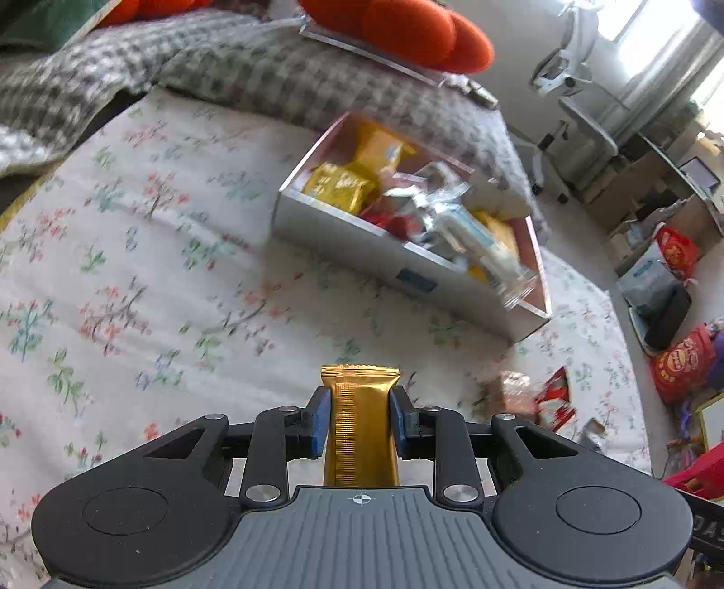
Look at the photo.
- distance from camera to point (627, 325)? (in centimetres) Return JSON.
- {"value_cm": 119.4}
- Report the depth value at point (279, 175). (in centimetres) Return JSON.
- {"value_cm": 29.7}
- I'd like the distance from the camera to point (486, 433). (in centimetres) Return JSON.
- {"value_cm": 8.7}
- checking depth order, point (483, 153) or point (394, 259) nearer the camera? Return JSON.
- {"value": "point (394, 259)"}
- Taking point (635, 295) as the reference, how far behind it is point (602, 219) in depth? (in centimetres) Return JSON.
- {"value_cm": 53.1}
